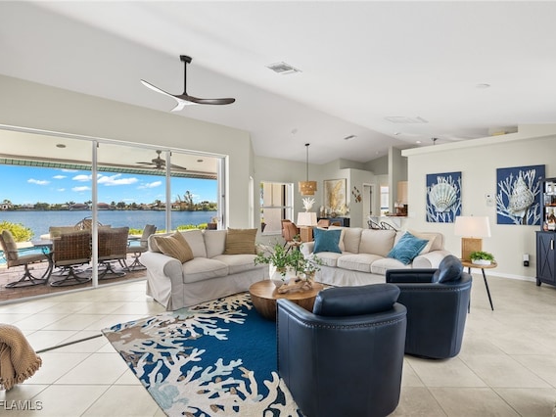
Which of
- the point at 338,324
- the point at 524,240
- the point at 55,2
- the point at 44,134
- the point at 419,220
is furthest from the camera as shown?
the point at 419,220

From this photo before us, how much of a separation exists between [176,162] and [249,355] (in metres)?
4.20

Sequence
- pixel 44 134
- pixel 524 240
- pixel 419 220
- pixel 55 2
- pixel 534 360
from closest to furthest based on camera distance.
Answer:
pixel 534 360 → pixel 55 2 → pixel 44 134 → pixel 524 240 → pixel 419 220

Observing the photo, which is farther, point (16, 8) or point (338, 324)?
point (16, 8)

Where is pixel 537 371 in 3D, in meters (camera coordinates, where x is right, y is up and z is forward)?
(2.04, -1.28, 2.35)

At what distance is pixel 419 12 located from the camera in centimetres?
233

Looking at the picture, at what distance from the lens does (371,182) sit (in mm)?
11152

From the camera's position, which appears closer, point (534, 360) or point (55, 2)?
point (534, 360)

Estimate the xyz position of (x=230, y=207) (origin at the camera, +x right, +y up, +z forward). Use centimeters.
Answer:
(-99, 3, 653)

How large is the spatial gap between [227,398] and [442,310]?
1.77 meters

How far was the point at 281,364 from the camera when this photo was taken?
2246mm

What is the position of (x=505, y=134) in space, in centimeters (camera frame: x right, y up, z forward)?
(413, 134, 546)

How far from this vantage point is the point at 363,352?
5.64 ft

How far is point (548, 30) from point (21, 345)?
4577mm

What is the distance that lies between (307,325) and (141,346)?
195 centimetres

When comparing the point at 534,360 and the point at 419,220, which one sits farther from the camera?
the point at 419,220

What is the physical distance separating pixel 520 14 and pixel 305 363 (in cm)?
284

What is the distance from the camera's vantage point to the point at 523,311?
3.65 m

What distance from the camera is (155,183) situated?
18.6 ft

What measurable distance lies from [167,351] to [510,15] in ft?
12.6

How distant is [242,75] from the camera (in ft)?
15.0

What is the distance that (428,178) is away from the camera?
22.0 feet

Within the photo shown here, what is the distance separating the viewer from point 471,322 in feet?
10.9
